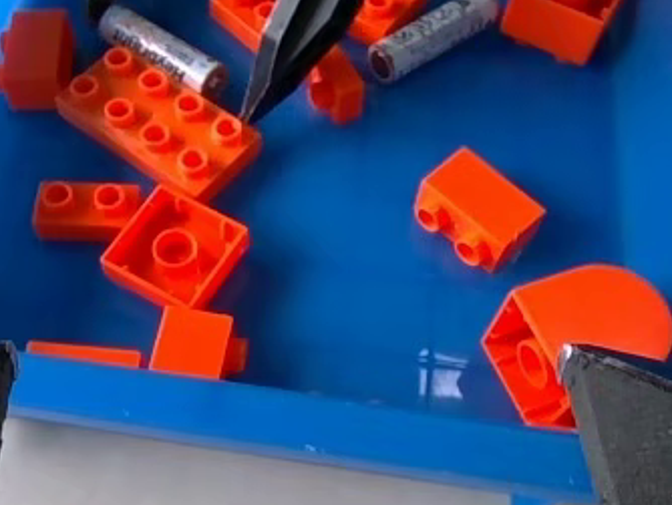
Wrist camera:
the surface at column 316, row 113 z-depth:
25 cm
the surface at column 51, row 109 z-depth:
24 cm
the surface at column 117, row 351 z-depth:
19 cm
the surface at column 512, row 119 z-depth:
25 cm
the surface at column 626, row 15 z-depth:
27 cm
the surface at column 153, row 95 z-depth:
23 cm
